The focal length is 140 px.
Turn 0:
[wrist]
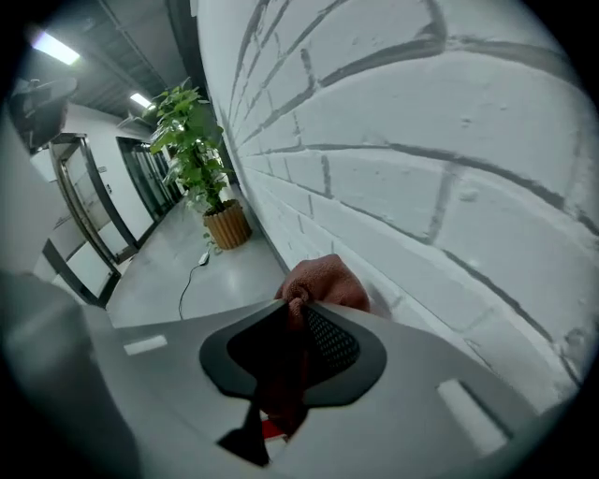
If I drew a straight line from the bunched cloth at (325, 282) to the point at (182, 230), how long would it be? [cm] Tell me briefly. Looks like 273.4 cm.
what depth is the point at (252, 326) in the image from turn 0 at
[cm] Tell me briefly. 7.0 cm from the camera.
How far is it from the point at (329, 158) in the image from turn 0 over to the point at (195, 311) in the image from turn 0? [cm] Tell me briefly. I'd say 129.1 cm.
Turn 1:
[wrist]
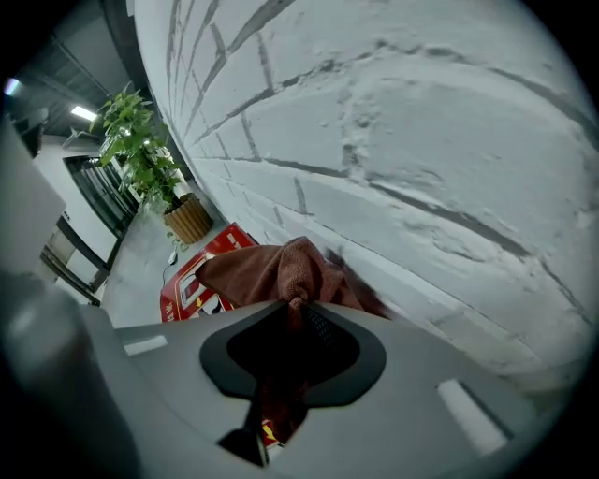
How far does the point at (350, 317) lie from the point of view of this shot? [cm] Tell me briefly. The depth is 7.8 cm.
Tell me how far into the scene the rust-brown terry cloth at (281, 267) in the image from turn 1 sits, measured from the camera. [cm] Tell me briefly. Looks like 12.0 cm.
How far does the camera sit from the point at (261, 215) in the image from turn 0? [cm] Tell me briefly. Roughly 100.4 cm from the viewpoint.
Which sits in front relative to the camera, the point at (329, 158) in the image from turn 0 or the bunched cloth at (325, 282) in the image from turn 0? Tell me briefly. The bunched cloth at (325, 282) in the image from turn 0, I think.
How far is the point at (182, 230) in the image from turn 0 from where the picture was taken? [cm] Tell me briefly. The camera is 198.9 cm from the point at (182, 230) in the image from turn 0.
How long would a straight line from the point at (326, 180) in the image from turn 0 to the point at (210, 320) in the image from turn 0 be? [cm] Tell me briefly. Roughly 18.0 cm in a straight line.
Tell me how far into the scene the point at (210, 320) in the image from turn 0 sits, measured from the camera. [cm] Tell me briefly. Approximately 6.9 cm.
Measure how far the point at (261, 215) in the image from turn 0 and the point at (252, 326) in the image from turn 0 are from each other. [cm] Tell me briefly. 98.7 cm or so.
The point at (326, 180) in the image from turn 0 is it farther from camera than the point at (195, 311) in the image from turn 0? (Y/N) N
